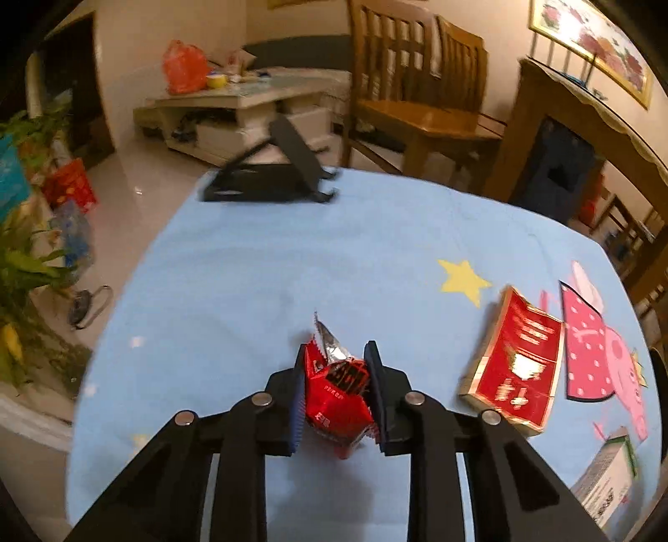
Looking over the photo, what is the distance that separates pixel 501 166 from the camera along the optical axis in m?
0.616

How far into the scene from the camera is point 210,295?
0.533 ft

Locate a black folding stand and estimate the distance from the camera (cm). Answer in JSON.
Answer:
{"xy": [271, 175], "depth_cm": 24.4}

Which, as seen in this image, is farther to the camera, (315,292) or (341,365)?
(315,292)

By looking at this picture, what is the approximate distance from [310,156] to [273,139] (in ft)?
0.176

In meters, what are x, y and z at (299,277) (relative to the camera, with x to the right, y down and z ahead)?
(-0.025, -0.007, 0.176)

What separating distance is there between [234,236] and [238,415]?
166mm

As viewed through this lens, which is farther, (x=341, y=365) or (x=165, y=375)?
(x=165, y=375)

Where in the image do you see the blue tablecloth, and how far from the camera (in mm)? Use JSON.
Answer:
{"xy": [271, 283], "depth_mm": 172}

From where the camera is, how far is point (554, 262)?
0.207 meters

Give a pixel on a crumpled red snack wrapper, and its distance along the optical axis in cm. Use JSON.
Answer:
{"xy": [338, 396], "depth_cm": 9.0}

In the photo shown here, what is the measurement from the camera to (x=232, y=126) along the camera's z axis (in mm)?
933

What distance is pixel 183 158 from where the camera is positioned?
1326 millimetres

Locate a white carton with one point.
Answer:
(605, 483)

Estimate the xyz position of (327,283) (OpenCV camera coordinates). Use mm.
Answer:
(-5, -2, 174)

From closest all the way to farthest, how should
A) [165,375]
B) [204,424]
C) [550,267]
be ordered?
[204,424], [165,375], [550,267]

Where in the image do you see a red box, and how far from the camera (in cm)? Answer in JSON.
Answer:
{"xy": [517, 362], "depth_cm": 12.3}

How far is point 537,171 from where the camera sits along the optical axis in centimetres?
92.5

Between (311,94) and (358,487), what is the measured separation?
1459 millimetres

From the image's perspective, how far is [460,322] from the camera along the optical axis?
15.9 cm

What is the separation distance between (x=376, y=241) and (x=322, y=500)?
0.183 metres

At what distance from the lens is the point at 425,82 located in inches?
30.76
